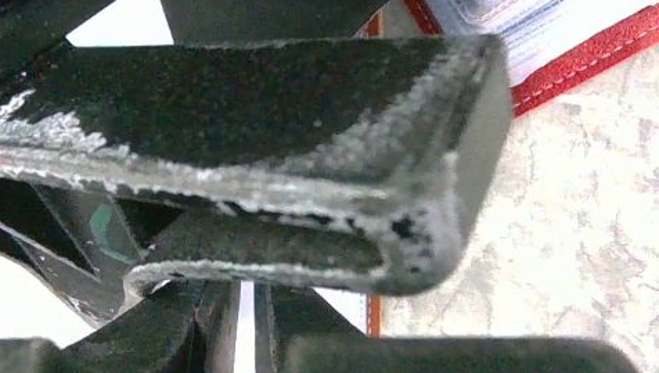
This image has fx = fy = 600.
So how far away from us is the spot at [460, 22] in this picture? 151 mm.
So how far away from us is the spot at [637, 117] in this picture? 162 mm.
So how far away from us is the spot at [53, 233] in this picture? 108 mm.
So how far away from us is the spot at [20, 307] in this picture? 207 mm.
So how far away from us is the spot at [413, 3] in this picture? 163 mm.
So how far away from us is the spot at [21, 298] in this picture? 206 mm.
